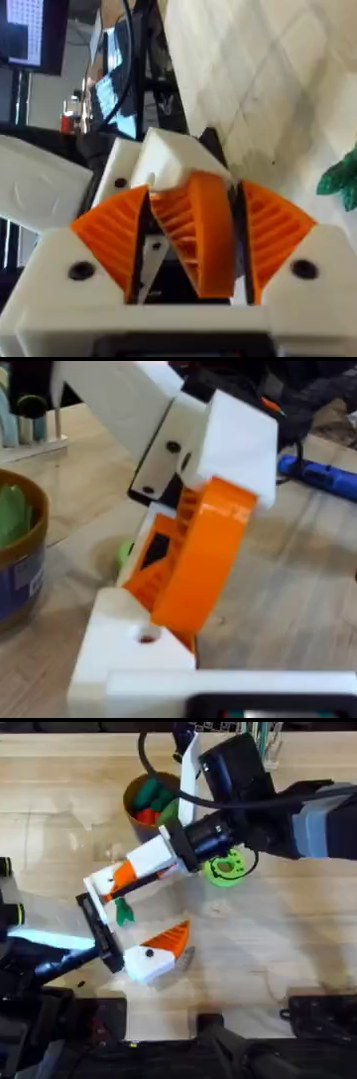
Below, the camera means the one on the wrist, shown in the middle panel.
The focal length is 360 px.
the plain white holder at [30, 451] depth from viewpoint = 0.572 metres
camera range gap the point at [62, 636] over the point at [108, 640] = 0.163 metres
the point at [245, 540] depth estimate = 0.488 metres
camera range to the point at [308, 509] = 0.594 metres
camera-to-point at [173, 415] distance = 0.195 metres
